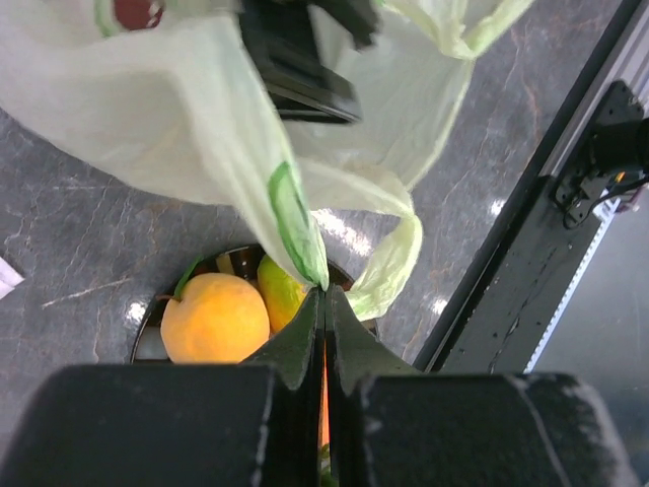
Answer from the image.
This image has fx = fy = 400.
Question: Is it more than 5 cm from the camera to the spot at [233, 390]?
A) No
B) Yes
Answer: A

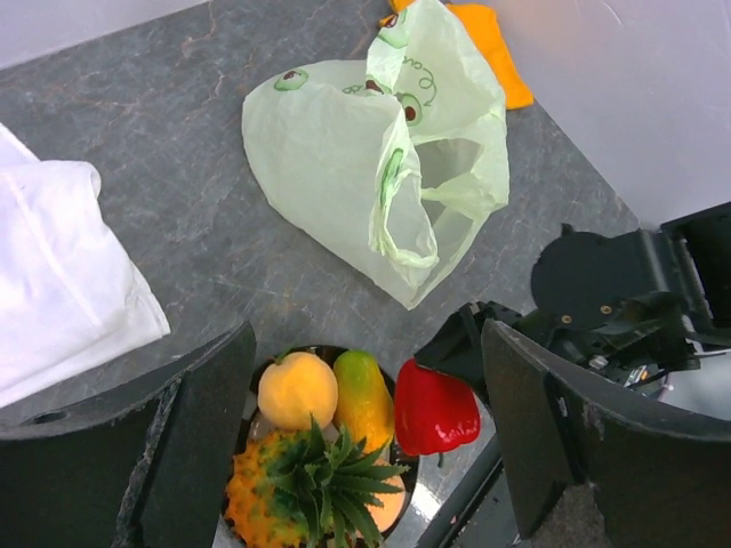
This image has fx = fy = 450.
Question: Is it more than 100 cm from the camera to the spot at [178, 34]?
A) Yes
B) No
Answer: B

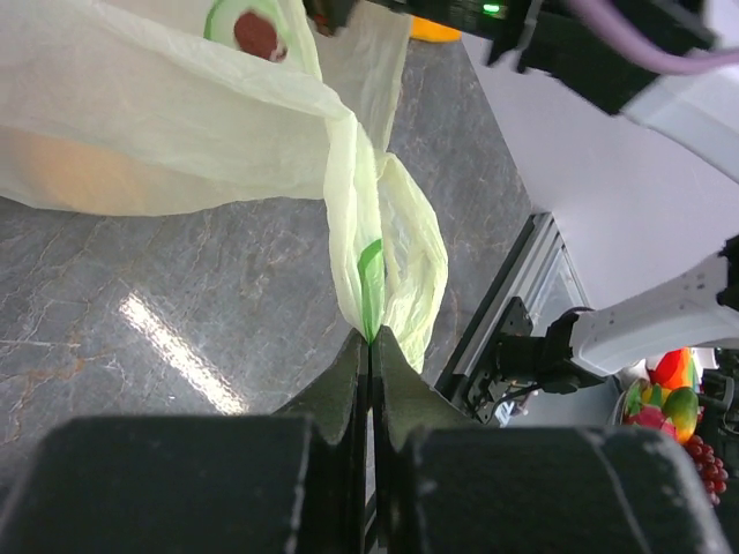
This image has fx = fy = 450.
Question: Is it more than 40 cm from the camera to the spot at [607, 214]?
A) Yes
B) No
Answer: A

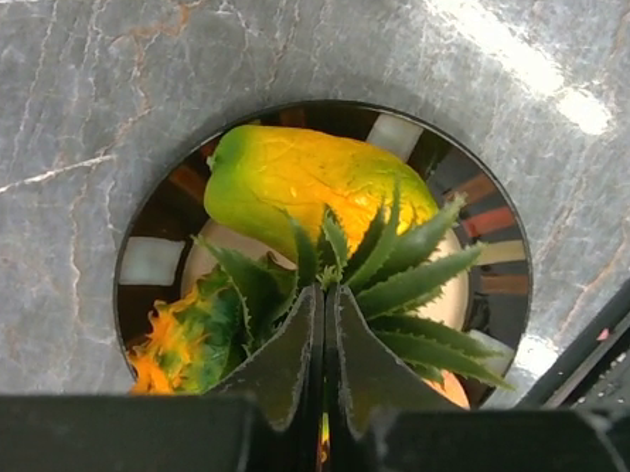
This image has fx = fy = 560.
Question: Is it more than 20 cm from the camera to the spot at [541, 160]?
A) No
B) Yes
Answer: B

